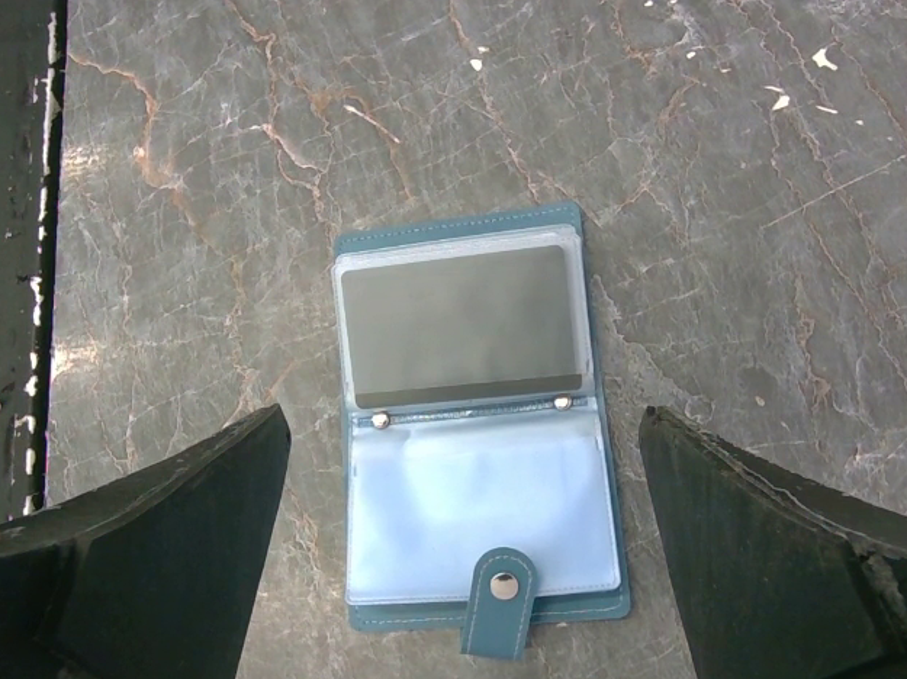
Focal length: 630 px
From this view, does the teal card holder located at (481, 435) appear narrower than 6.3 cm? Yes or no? no
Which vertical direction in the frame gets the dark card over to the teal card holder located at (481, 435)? down
